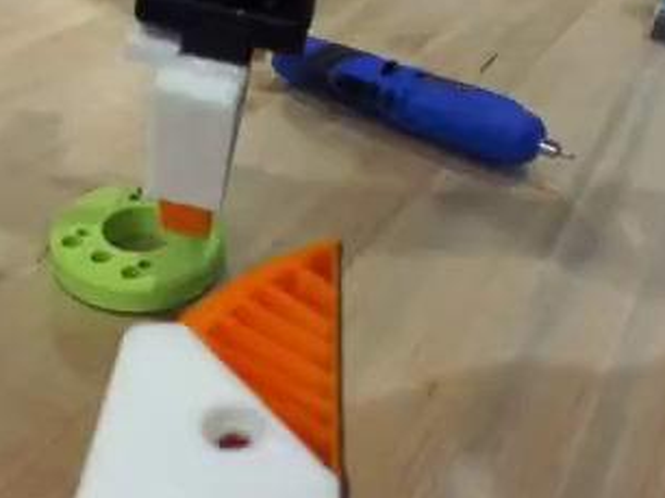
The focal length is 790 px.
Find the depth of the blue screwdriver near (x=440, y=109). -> 53 centimeters
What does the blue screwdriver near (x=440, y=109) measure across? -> 4 centimeters
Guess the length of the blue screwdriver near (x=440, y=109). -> 23 centimeters
